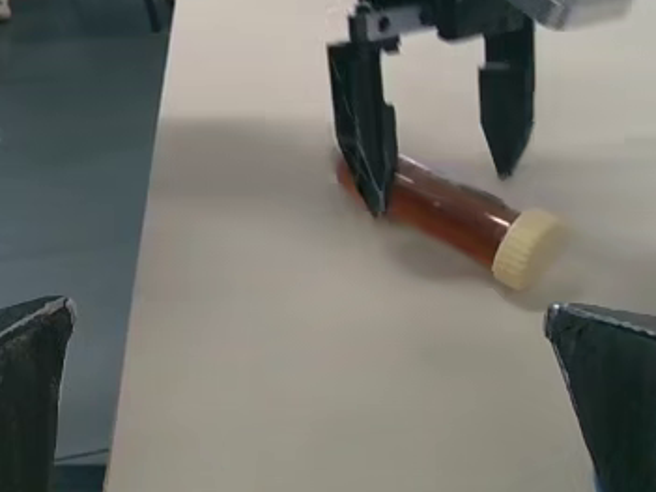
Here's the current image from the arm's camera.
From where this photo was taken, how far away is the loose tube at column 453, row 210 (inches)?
Approximately 12.0 inches.
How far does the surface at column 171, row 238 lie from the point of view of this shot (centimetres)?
31.9 centimetres.
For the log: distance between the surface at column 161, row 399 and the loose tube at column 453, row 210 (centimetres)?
About 13.8 centimetres, straight-line.
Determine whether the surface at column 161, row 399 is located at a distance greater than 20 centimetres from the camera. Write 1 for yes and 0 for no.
1
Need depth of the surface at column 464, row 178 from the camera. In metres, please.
The surface at column 464, row 178 sits about 0.357 metres away.
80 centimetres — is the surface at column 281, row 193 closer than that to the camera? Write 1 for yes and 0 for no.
1
